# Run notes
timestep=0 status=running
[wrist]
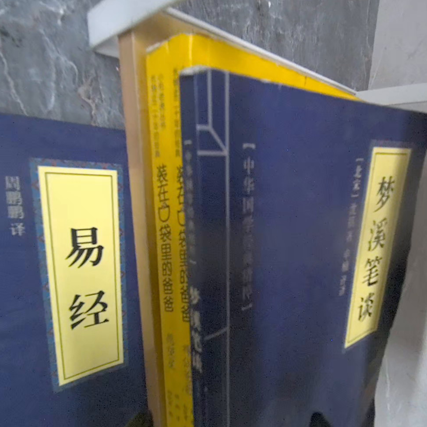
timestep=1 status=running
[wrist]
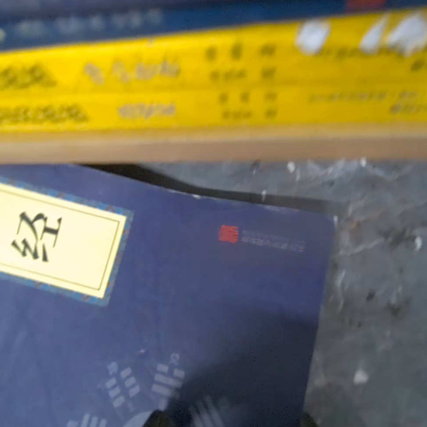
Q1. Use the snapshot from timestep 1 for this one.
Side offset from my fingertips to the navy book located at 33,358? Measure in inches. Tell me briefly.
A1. Maybe 2.7 in to the left.

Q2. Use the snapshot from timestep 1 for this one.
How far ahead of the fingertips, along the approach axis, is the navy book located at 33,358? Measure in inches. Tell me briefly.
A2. About 0.7 in, forward only.

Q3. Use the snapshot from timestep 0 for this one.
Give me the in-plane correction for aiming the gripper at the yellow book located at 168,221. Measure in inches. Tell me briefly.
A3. Move 0.9 in to the left and 1.8 in up.

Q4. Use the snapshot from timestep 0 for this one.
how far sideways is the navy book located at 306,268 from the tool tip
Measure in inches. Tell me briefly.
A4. Maybe 1.2 in to the right.

